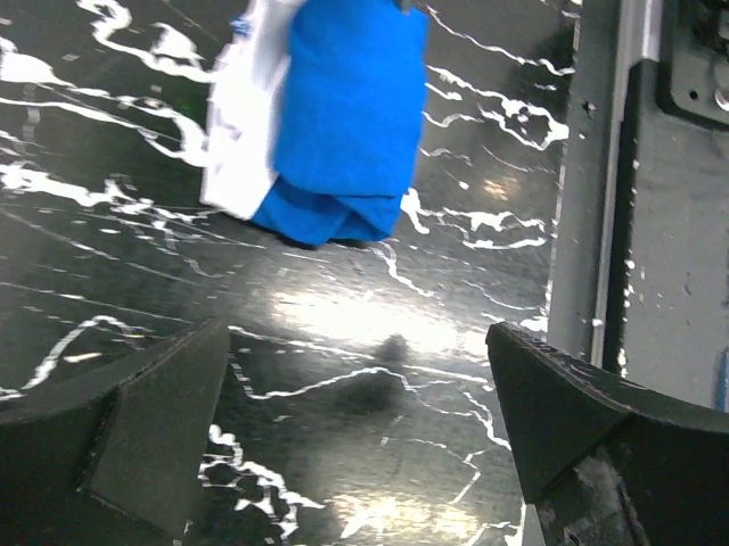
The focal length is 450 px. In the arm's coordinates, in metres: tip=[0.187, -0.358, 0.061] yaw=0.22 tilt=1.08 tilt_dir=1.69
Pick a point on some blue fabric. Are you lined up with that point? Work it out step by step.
Blue fabric: pixel (345, 152)
Going straight down, the gripper lands at: (339, 342)
Error right in the image ≈ -0.006 m
Error up in the image ≈ 0.068 m
Image right, in the arm's axes = (cos(yaw), sin(yaw)) = (cos(0.22), sin(0.22)) = (0.976, 0.218)
Image up, in the arm's axes = (-sin(yaw), cos(yaw)) = (-0.218, 0.976)
Move = error right × image right + error up × image up = -0.006 × (0.976, 0.218) + 0.068 × (-0.218, 0.976) = (-0.021, 0.065) m
Goal = tip + move = (0.187, -0.358) + (-0.021, 0.065) = (0.166, -0.293) m
Length of the move = √((-0.021)² + 0.065²) = 0.068 m
Lined up (within 0.02 m)? 0.068 ≥ 0.02, so no
